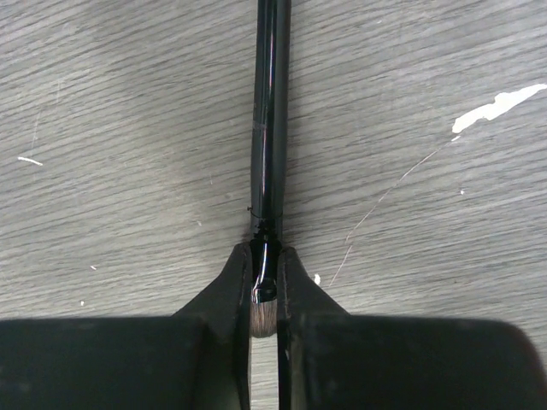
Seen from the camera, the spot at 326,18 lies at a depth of 113 mm.
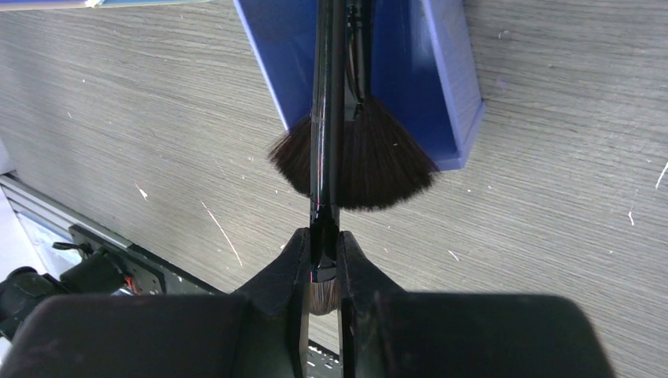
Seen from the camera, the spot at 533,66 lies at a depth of 160 mm.
